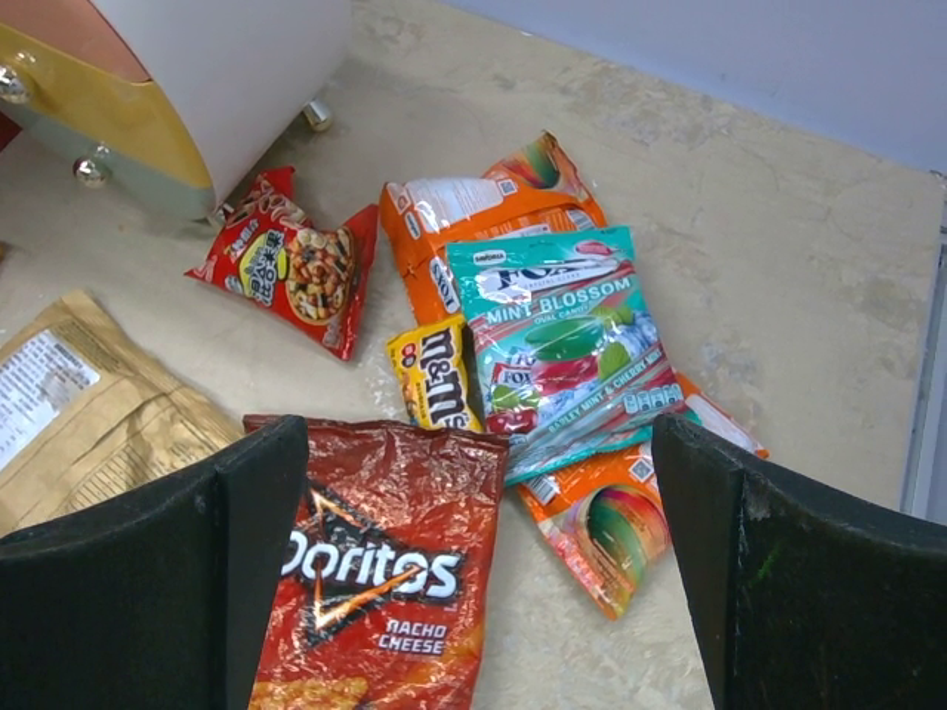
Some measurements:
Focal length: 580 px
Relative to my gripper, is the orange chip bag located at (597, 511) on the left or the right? Right.
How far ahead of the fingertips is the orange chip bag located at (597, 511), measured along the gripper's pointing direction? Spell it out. Seven centimetres.
